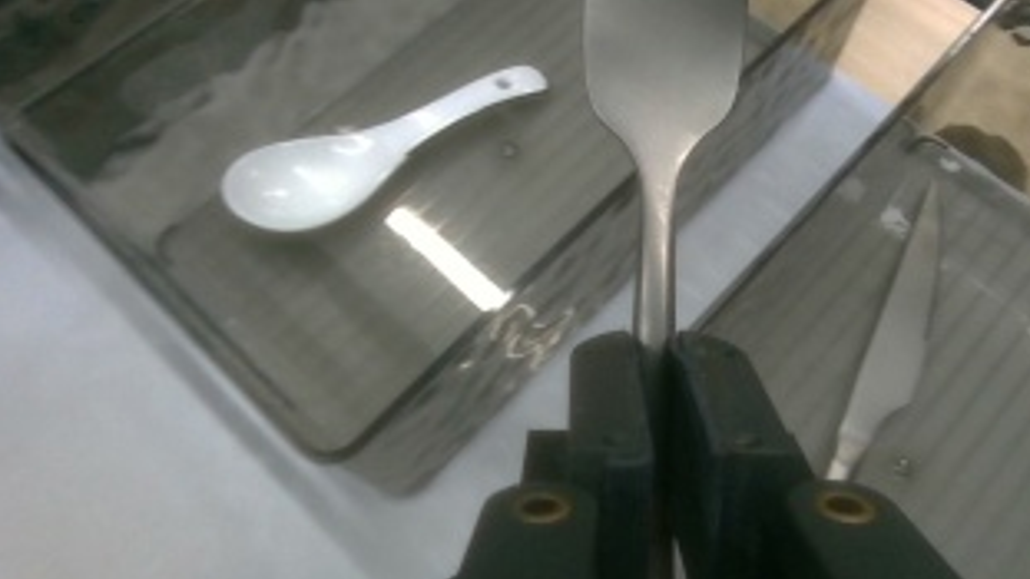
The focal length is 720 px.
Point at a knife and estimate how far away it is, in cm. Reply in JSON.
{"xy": [895, 362], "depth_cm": 26.5}
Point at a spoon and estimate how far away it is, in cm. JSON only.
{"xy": [299, 183], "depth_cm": 27.2}
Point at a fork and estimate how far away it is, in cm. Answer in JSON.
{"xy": [664, 1], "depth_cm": 10.9}
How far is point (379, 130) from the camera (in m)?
0.285
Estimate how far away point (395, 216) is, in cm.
28.8
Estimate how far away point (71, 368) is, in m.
0.267
